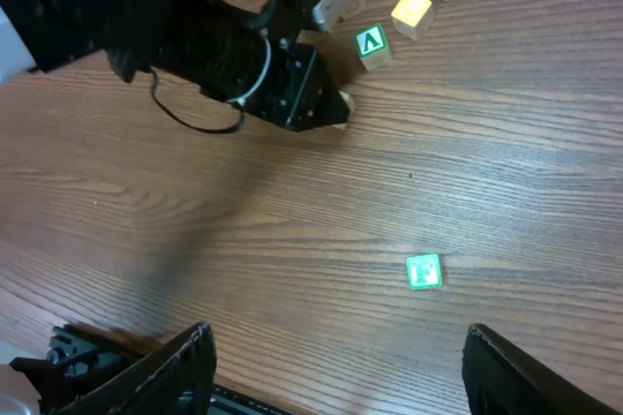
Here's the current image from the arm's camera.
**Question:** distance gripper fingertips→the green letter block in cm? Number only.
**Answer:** 25.9

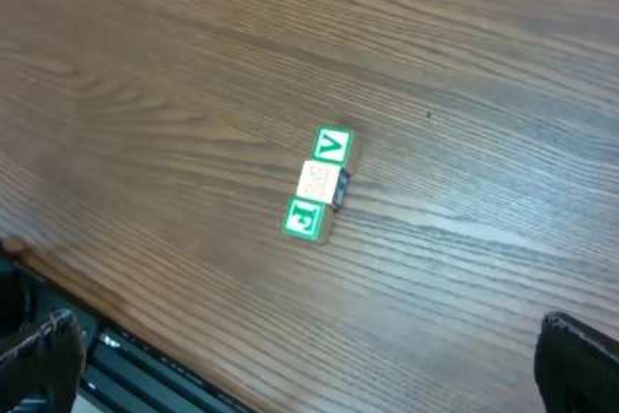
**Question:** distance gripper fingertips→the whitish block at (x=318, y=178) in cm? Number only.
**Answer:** 27.6

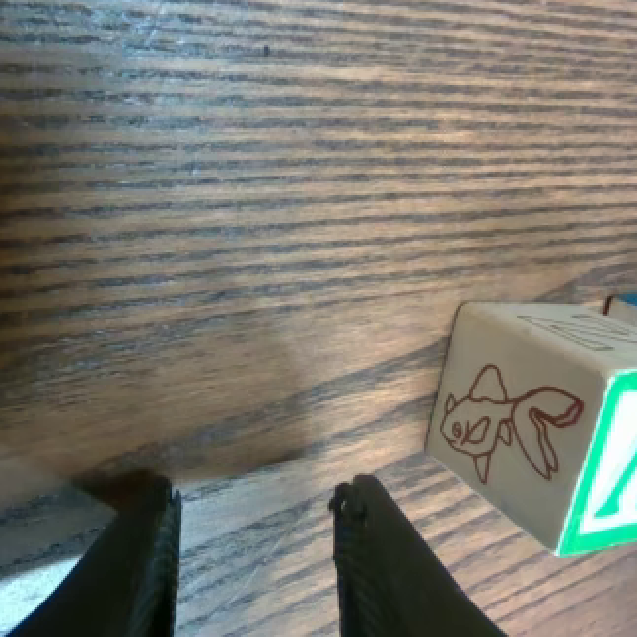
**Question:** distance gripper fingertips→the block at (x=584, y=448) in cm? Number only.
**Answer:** 4.9

